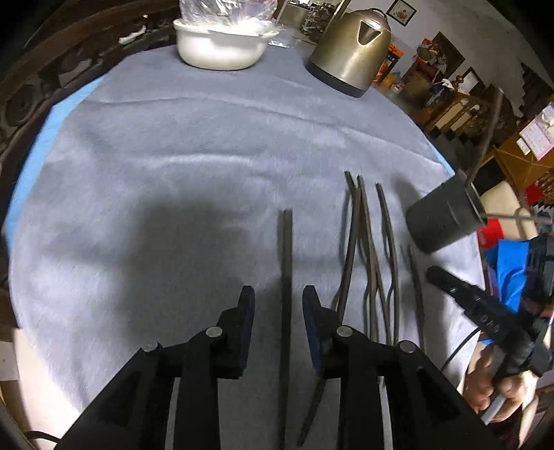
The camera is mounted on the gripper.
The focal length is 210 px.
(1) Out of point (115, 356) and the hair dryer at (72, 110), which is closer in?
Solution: can't see any hair dryer
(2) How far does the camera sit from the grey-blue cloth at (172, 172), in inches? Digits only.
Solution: 6.5
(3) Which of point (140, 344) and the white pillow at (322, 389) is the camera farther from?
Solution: not visible
